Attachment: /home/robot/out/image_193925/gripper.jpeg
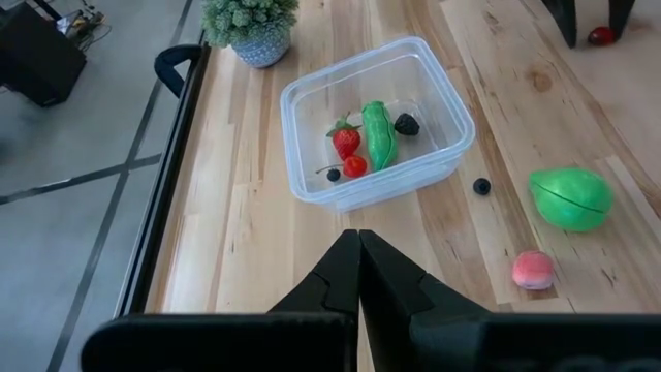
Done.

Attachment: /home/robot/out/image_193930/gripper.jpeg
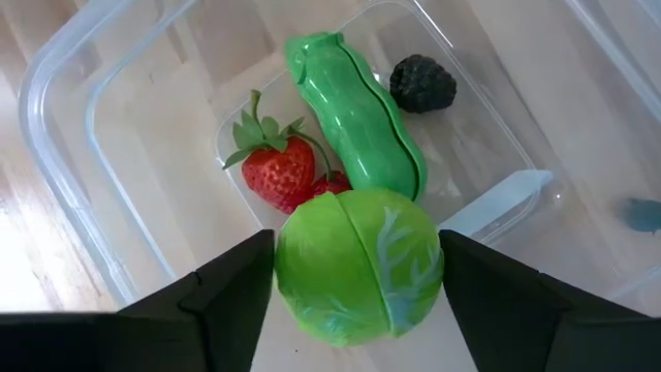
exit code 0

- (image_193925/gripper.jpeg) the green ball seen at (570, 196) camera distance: 24.2 centimeters
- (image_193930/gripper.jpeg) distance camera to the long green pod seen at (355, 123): 12.9 centimeters
